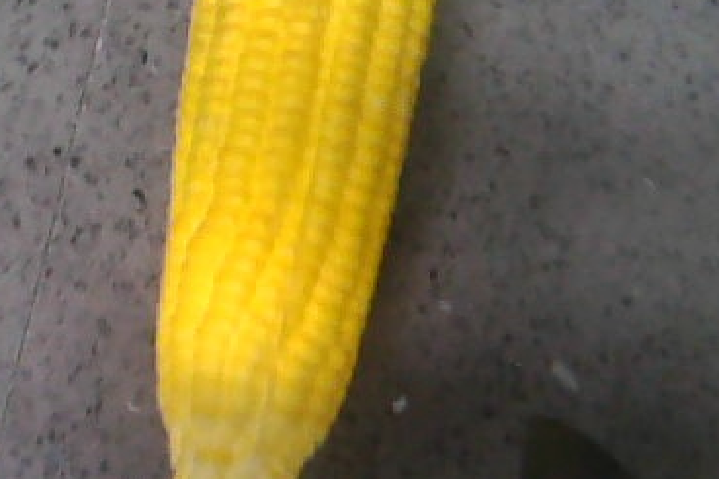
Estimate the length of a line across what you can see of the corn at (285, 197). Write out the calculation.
Actual size ≈ 4.4 cm
Edge pixels: (174, 178), (389, 216)
Apparent size = √((389 - 174)² + (216 - 178)²) = 218 px
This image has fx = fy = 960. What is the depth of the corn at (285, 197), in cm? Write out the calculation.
Distance from the camera = focal length × actual size / apparent size = 960 × 4.4 / 218 = 19.4 cm
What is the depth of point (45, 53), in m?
0.234
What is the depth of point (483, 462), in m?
0.219
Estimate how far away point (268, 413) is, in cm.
18.4
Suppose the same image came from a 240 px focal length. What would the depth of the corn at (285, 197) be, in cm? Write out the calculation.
Distance from the camera = focal length × actual size / apparent size = 240 × 4.4 / 218 = 4.8 cm
